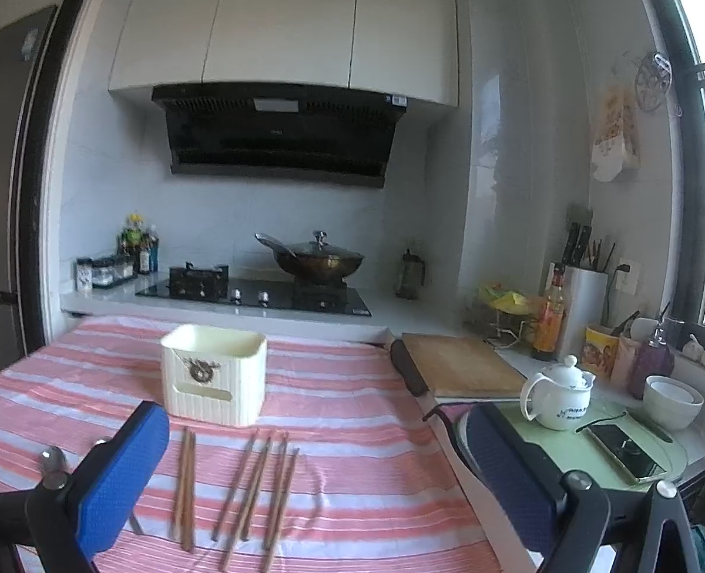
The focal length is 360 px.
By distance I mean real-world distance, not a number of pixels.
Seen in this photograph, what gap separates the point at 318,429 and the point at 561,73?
1206 millimetres

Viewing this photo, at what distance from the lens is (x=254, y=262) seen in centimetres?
150.5

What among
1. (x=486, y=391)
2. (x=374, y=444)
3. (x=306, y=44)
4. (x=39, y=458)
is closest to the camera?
(x=39, y=458)

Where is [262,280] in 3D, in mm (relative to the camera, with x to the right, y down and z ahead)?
(-373, -25, 1467)

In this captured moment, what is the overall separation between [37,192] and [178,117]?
2.018 feet

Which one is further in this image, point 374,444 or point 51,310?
point 51,310

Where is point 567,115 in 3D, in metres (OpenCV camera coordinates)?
(0.671, -0.521, 0.877)

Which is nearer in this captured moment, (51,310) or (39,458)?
(39,458)

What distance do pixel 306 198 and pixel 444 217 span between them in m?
0.58

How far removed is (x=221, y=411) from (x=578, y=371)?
1.840ft

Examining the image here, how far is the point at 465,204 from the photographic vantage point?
1079 mm

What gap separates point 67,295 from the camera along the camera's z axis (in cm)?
87.8

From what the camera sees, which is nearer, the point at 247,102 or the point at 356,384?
the point at 356,384

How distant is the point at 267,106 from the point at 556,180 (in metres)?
0.98

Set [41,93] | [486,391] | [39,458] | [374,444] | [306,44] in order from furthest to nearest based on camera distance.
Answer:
[306,44]
[41,93]
[486,391]
[374,444]
[39,458]

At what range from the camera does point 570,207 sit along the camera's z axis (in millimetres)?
922

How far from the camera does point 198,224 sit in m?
1.45

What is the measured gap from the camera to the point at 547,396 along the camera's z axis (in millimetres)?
456

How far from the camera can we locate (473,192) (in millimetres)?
1059

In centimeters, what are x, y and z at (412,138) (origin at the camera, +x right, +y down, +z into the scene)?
(27.3, -65.1, 149.0)

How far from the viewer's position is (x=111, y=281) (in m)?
1.06

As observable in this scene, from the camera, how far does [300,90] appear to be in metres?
1.06

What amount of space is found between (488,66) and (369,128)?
509mm
